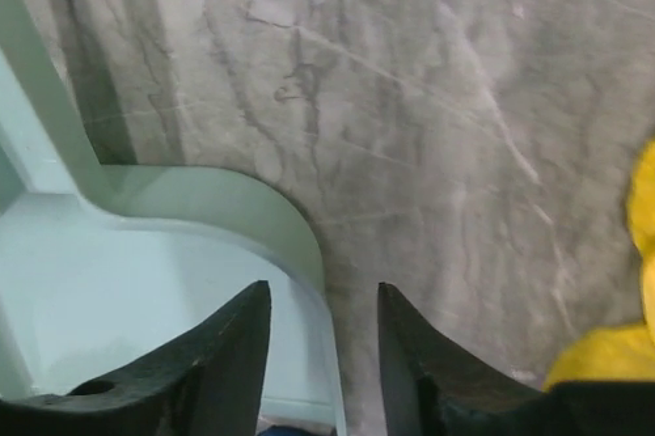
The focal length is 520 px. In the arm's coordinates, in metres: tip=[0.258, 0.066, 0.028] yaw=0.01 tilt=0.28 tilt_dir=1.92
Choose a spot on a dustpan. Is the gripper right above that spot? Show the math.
Dustpan: pixel (59, 265)
Going straight down, the gripper lands at: (322, 285)
Gap right in the image ≈ -0.095 m
Gap up in the image ≈ -0.011 m (measured parallel to the ground, though from here the point appears above the landing spot)
Image right, in the arm's axes = (cos(yaw), sin(yaw)) = (cos(0.01), sin(0.01)) = (1.000, 0.010)
Image up, in the arm's axes = (-sin(yaw), cos(yaw)) = (-0.010, 1.000)
Move = gap right × image right + gap up × image up = -0.095 × (1.000, 0.010) + (-0.011) × (-0.010, 1.000) = (-0.095, -0.012) m
Goal = tip + move = (0.258, 0.066) + (-0.095, -0.012) = (0.163, 0.054) m
Distance to move = √((-0.095)² + (-0.012)²) = 0.096 m
Lined up (within 0.02 m)? 0.096 ≥ 0.02, so no
